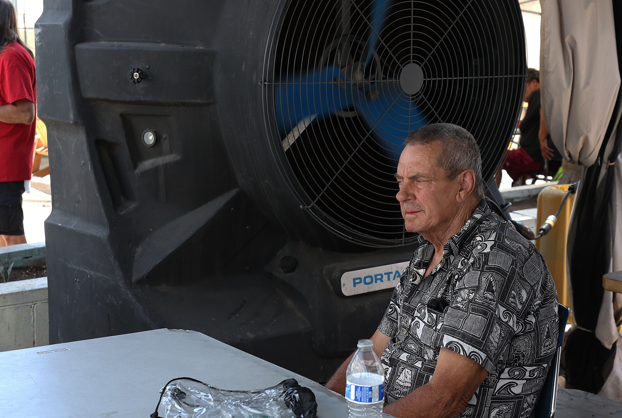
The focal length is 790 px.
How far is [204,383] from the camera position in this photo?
75.2 inches

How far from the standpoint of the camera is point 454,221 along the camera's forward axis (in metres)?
2.28

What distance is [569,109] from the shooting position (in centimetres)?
372

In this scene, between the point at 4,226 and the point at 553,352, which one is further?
the point at 4,226

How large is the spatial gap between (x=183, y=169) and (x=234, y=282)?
522 millimetres

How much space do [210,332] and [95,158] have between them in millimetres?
836

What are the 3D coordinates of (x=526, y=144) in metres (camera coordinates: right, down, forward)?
(2.20, -0.66, 8.16)

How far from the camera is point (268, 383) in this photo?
1.97 m

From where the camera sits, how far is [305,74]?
9.91 ft

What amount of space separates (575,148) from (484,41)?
28.9 inches

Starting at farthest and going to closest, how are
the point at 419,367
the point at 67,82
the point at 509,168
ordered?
1. the point at 509,168
2. the point at 67,82
3. the point at 419,367

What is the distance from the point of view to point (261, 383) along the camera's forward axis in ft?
6.46

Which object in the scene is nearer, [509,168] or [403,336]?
[403,336]

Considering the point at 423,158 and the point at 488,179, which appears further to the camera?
the point at 488,179

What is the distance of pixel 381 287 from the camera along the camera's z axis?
133 inches

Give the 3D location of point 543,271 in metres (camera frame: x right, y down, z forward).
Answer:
(0.62, 0.17, 2.13)

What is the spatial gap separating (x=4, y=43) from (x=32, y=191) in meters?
5.60

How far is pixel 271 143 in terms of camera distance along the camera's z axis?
9.52ft

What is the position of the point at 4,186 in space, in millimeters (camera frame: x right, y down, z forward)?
(-1847, -137, 4694)

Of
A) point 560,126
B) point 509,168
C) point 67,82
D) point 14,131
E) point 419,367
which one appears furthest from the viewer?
point 509,168

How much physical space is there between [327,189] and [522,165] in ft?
18.2

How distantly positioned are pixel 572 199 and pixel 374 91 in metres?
1.80

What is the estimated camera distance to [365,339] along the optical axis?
9.92ft
